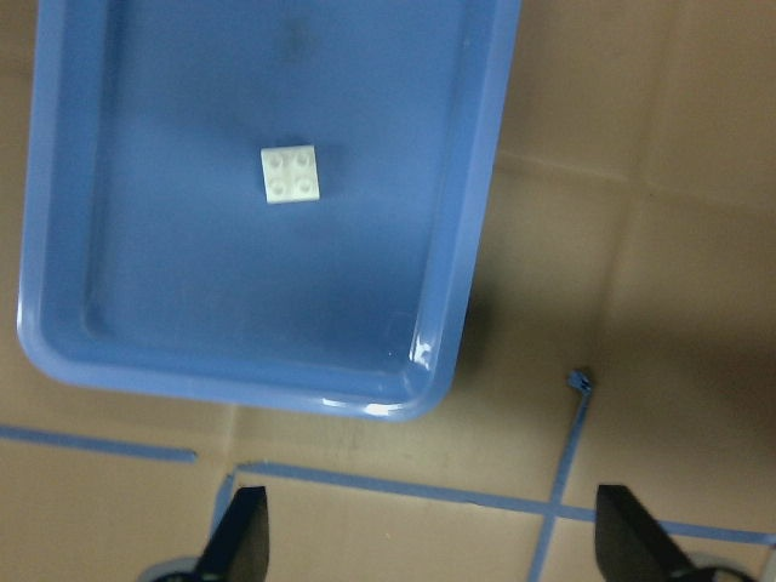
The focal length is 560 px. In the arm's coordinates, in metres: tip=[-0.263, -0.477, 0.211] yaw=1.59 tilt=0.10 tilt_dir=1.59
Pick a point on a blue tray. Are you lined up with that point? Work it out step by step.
Blue tray: at (171, 284)
Going straight down, the gripper lands at: (380, 340)
Gap right in the image ~ -0.135 m
Gap up in the image ~ 0.043 m
Image right, in the arm's axes = (cos(yaw), sin(yaw)) = (cos(1.59), sin(1.59)) = (-0.019, 1.000)
Image up, in the arm's axes = (-sin(yaw), cos(yaw)) = (-1.000, -0.019)
Move = gap right * image right + gap up * image up = -0.135 * (-0.019, 1.000) + 0.043 * (-1.000, -0.019) = (-0.040, -0.136) m
New position = tip + move = (-0.263, -0.477) + (-0.040, -0.136) = (-0.303, -0.613) m
Distance to move = sqrt((-0.040)**2 + (-0.136)**2) = 0.142 m
Lined up (within 0.02 m)? 0.142 >= 0.02, so no
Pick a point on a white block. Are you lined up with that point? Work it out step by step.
White block: at (289, 169)
Going straight down, the gripper lands at: (380, 340)
Gap right in the image ~ -0.055 m
Gap up in the image ~ 0.113 m
Image right, in the arm's axes = (cos(yaw), sin(yaw)) = (cos(1.59), sin(1.59)) = (-0.019, 1.000)
Image up, in the arm's axes = (-sin(yaw), cos(yaw)) = (-1.000, -0.019)
Move = gap right * image right + gap up * image up = -0.055 * (-0.019, 1.000) + 0.113 * (-1.000, -0.019) = (-0.112, -0.057) m
New position = tip + move = (-0.263, -0.477) + (-0.112, -0.057) = (-0.375, -0.534) m
Distance to move = sqrt((-0.112)**2 + (-0.057)**2) = 0.126 m
Lined up (within 0.02 m)? 0.126 >= 0.02, so no
